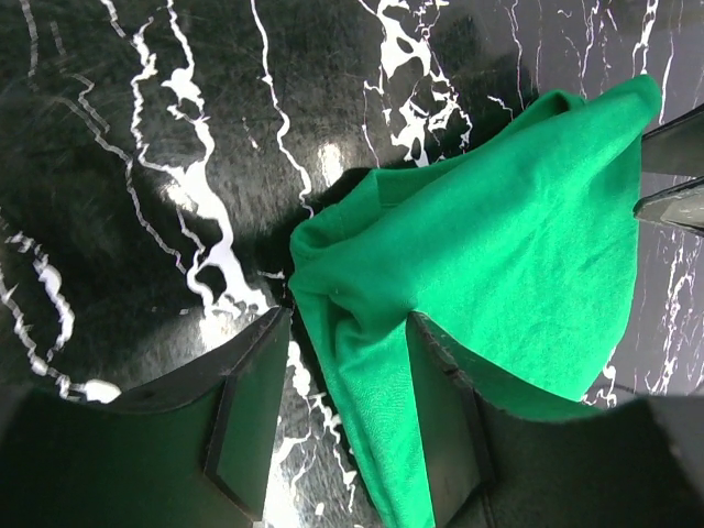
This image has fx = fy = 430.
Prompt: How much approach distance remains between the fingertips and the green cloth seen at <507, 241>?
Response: ~4.6 cm

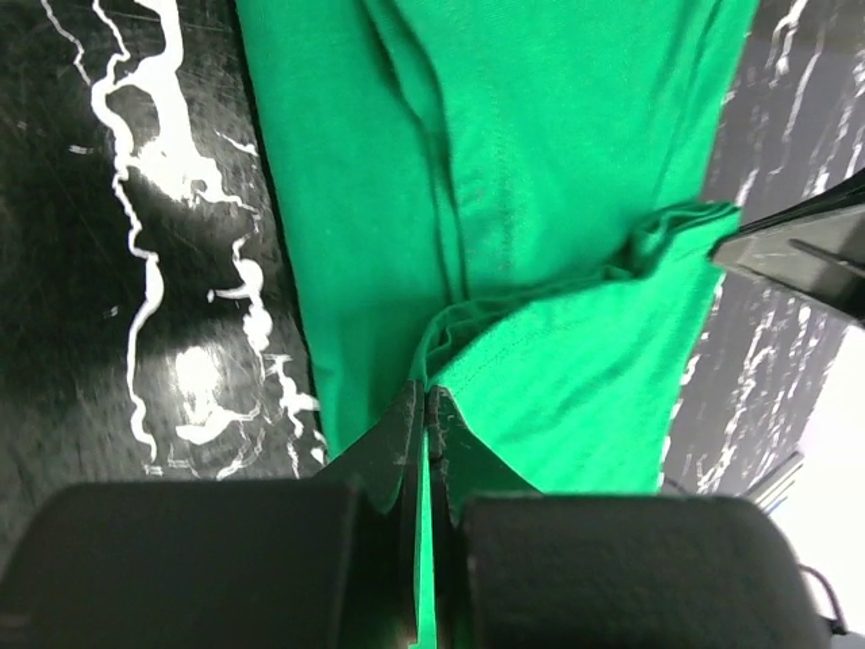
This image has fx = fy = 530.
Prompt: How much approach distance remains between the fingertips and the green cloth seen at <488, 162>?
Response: ~6.6 cm

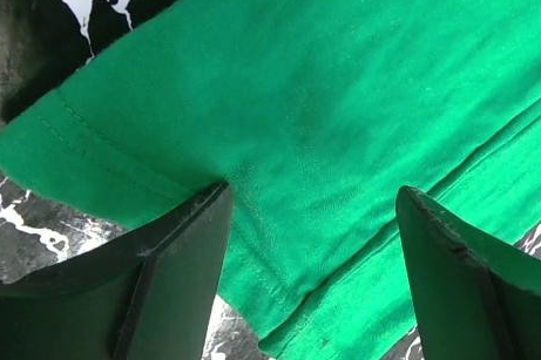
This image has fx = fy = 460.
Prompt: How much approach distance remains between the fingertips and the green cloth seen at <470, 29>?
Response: ~5.3 cm

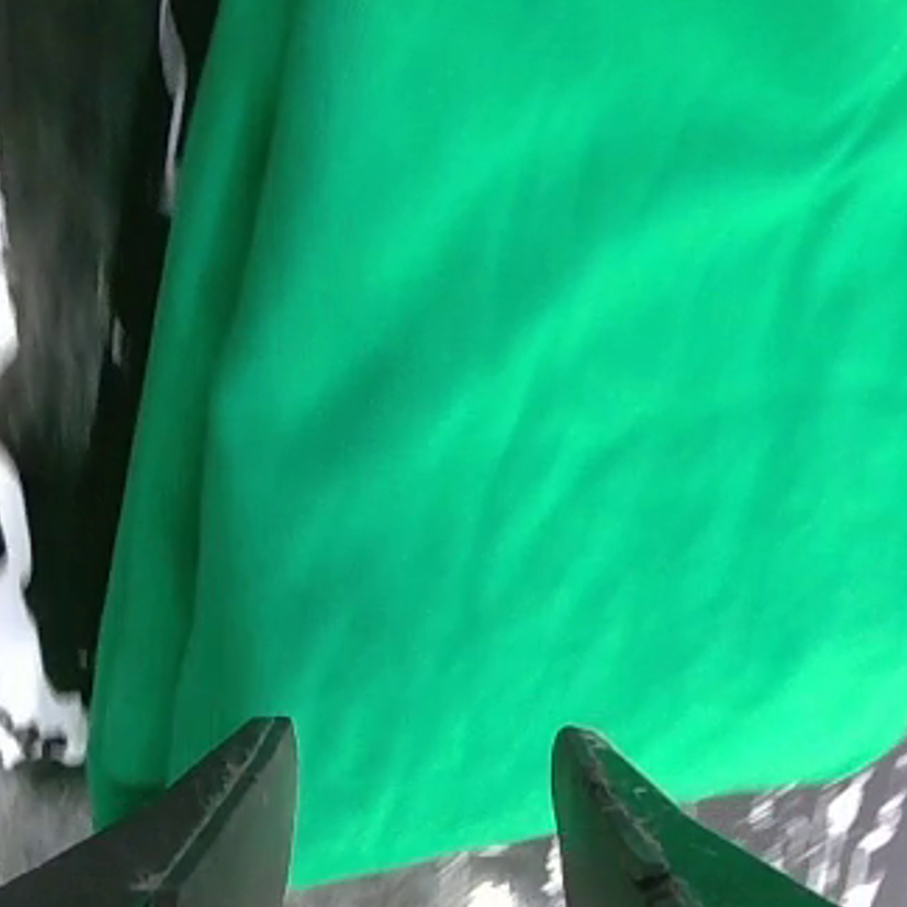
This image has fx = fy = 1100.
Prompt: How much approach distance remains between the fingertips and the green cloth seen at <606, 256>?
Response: ~8.6 cm

